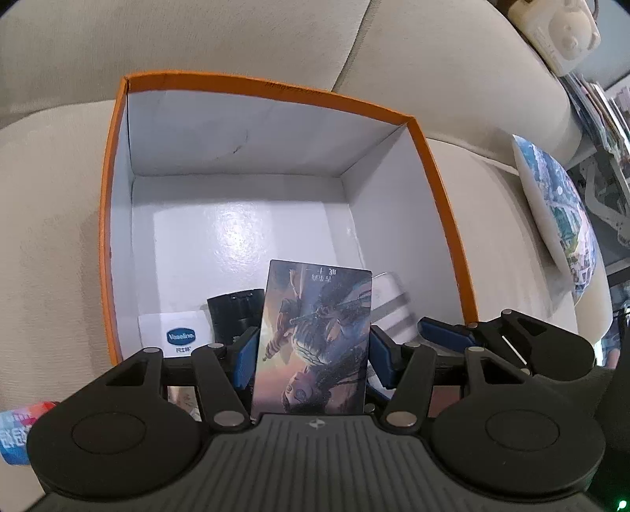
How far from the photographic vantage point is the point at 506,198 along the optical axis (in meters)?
0.476

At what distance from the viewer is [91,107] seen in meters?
0.213

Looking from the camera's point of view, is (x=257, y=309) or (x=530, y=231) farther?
(x=530, y=231)

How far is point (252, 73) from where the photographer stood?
294mm

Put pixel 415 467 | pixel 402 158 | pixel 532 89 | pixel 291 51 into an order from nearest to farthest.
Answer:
pixel 415 467, pixel 402 158, pixel 291 51, pixel 532 89

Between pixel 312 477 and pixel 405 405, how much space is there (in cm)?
3.2

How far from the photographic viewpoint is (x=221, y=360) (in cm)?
9.8

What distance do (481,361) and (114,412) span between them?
10.7cm

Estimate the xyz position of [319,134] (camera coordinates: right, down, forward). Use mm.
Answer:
(1, -102, 217)

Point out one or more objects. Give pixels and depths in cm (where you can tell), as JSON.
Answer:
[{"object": "printed cushion", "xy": [560, 212], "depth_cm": 40.0}, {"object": "colourful pack", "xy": [15, 436]}, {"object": "illustrated card box", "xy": [315, 339], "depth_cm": 12.7}, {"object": "Vaseline box", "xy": [177, 334], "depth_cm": 19.3}]

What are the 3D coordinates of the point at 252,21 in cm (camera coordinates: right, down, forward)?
(-7.2, -27.0, 23.7)

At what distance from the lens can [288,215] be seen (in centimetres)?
26.1

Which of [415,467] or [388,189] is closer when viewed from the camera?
[415,467]

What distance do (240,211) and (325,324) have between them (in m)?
0.149

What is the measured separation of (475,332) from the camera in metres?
0.176

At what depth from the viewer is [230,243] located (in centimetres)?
23.0

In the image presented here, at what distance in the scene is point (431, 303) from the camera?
22.2 centimetres

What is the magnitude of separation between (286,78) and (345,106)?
0.617 feet
